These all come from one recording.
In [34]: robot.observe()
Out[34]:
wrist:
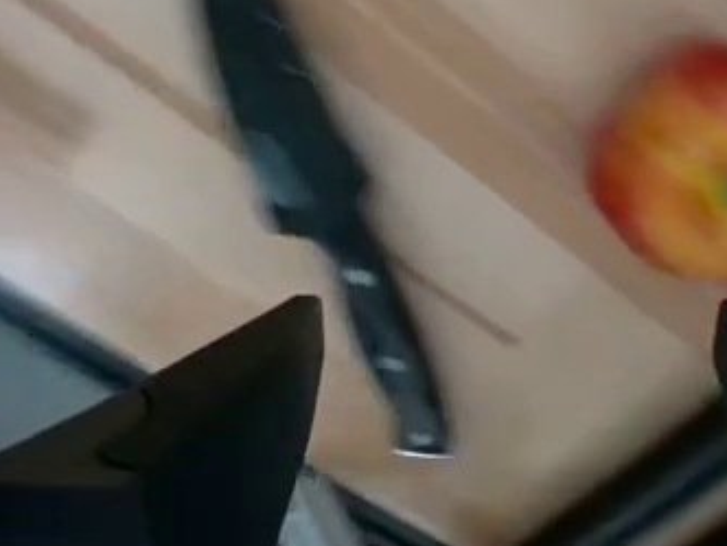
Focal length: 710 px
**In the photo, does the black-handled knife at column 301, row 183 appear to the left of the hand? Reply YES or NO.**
YES

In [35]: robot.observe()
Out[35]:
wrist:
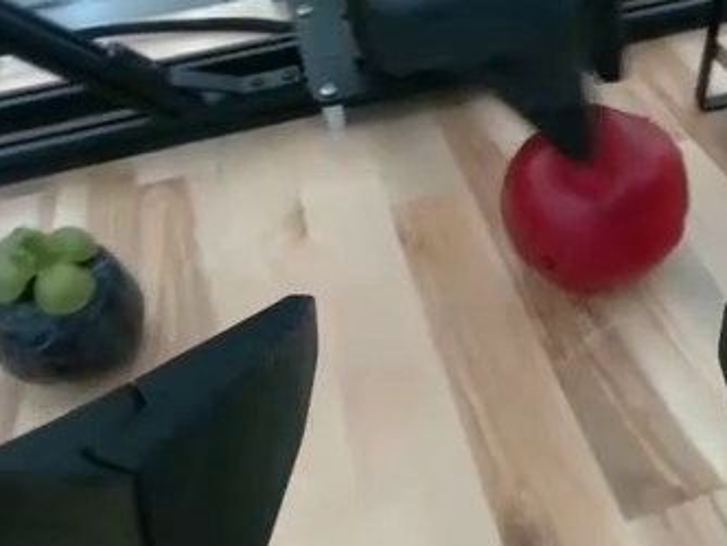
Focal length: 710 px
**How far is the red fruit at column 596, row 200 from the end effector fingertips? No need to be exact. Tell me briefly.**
Looks like 182 mm.

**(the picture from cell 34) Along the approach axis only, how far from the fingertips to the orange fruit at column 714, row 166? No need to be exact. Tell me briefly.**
62 mm in the pointing direction.

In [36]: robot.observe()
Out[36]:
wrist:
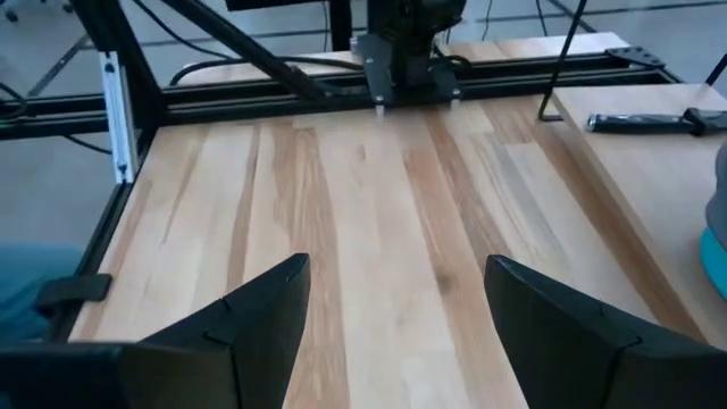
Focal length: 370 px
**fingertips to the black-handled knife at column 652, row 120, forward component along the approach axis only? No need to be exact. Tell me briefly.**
314 mm in the pointing direction.

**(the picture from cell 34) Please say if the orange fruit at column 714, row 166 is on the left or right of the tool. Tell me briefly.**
right

